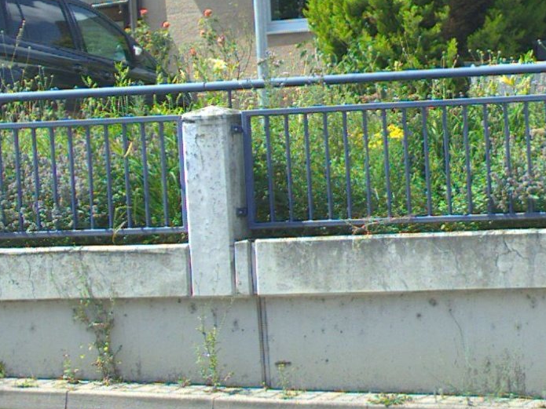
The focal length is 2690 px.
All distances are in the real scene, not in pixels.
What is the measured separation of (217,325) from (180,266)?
44 cm

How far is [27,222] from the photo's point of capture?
17.7 meters

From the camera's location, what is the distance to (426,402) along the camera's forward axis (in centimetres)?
1620

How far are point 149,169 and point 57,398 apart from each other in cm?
163

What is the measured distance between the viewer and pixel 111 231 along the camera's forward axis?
17.6 meters

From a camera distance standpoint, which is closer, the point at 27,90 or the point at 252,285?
the point at 252,285

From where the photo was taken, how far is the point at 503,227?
1642 cm

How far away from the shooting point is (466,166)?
17118 mm

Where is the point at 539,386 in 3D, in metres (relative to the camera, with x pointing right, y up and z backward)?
(1.62, -1.10, -16.29)

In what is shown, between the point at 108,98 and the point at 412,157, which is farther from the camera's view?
the point at 108,98

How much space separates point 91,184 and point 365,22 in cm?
1583

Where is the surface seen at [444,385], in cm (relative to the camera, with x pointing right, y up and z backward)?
(105, -111, -1655)

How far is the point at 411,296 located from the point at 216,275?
4.21 ft

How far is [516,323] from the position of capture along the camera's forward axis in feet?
53.7

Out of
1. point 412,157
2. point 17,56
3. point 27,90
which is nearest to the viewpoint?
point 412,157

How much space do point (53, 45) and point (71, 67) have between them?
8.6 inches

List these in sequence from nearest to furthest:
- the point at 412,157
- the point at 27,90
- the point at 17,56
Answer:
the point at 412,157 → the point at 27,90 → the point at 17,56

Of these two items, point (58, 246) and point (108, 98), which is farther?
point (108, 98)

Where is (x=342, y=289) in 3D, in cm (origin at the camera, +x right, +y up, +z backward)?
(43, -52, -1672)

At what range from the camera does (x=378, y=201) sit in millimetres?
16874

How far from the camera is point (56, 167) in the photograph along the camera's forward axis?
1780 centimetres

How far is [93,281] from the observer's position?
1725 centimetres

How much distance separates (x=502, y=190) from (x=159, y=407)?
8.23 ft
